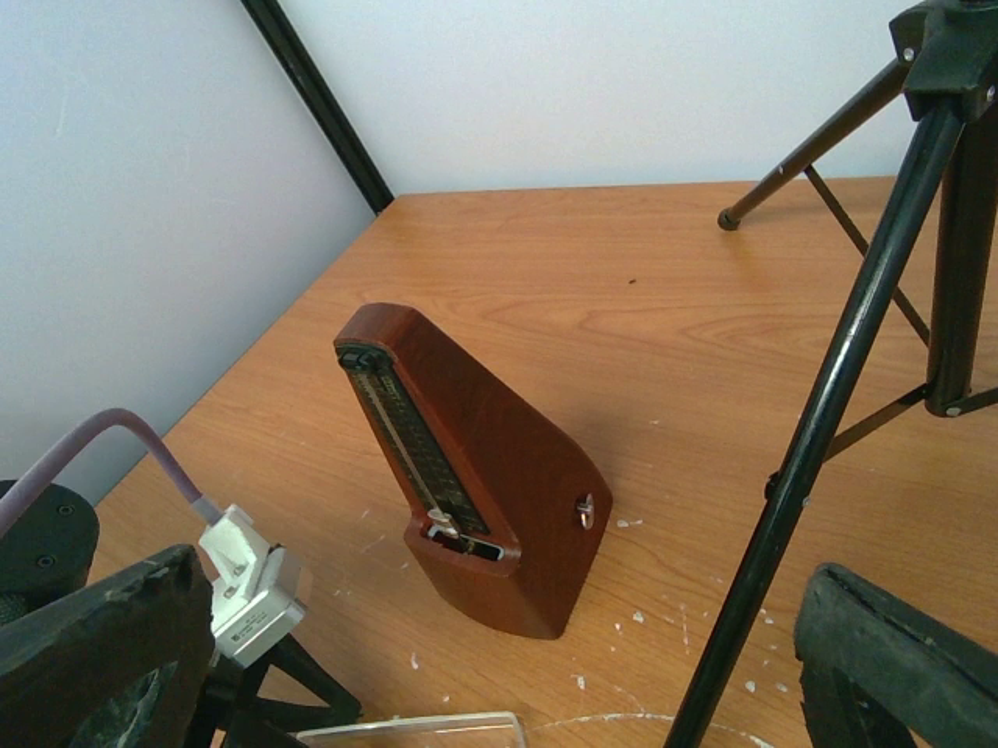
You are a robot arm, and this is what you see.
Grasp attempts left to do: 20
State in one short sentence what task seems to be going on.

The gripper seems to be approaching a metronome on the table, perhaps to pick it up or operate it.

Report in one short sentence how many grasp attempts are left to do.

There are 20 grasp attempts left to do.

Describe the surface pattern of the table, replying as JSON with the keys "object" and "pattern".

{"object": "table", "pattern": "wood grain"}

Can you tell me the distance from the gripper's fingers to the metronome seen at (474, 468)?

196mm.

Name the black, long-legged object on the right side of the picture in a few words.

a black tripod stand

